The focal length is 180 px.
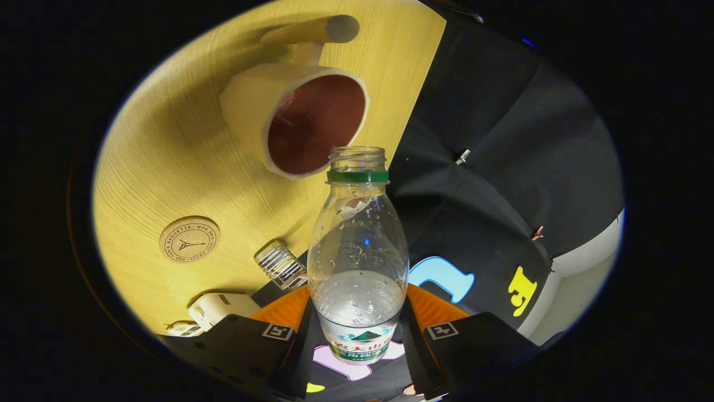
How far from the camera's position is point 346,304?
89 mm

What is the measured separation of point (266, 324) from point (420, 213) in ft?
2.432

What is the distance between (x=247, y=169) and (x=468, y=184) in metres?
0.963

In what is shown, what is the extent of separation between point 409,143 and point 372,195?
0.929 metres

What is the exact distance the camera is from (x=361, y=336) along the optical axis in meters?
0.090

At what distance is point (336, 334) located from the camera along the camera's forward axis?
94 mm

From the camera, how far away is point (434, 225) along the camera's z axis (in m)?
0.718

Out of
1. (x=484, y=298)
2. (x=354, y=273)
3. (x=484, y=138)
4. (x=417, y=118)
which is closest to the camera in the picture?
(x=354, y=273)

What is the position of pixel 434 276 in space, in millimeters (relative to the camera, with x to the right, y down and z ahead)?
(273, 294, 603)

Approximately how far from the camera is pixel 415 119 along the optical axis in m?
0.848

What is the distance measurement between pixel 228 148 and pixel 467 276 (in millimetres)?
851

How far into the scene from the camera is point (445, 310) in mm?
86

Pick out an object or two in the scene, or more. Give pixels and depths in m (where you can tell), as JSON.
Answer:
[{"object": "bottle", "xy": [357, 251], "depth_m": 0.090}, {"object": "cup", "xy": [295, 114]}]

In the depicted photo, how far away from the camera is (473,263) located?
647 millimetres

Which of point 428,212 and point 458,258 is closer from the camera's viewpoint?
point 458,258

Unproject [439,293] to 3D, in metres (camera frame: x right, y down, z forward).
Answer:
(0.292, 0.369, 0.572)

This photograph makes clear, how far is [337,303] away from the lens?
0.296ft

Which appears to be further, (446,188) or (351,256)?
(446,188)
